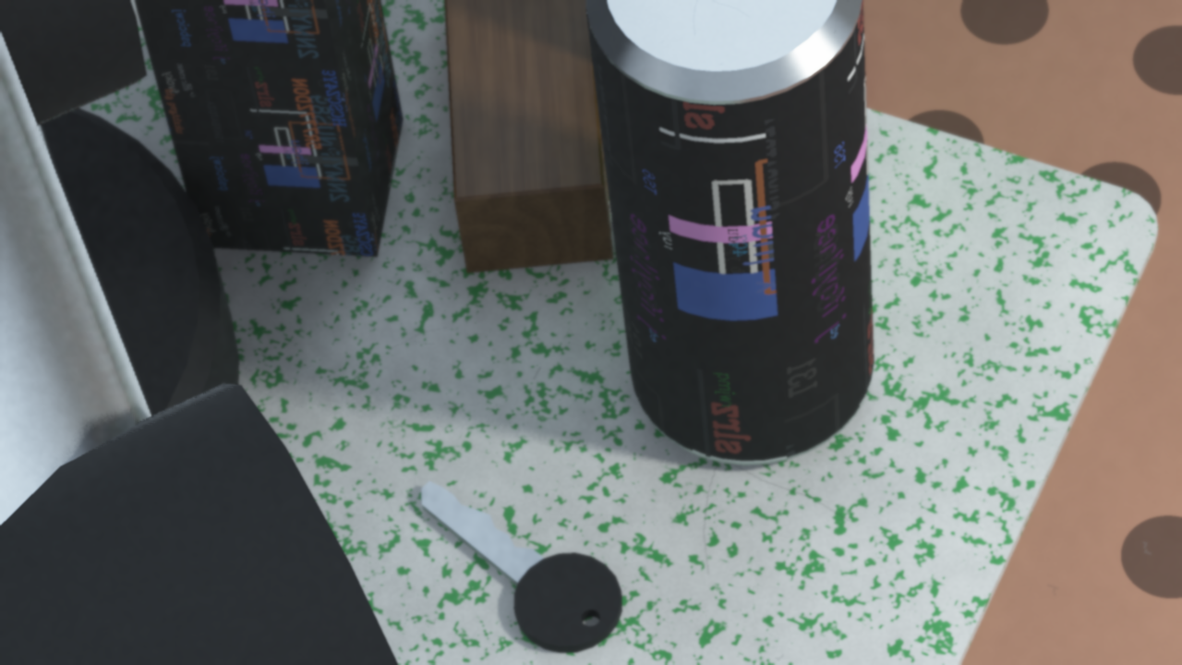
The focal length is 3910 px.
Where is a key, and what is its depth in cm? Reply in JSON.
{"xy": [538, 580], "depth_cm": 82.4}
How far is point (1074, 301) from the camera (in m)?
0.858
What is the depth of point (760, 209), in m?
0.761
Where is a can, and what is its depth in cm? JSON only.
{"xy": [740, 216], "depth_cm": 76.2}
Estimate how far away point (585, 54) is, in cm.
87.2
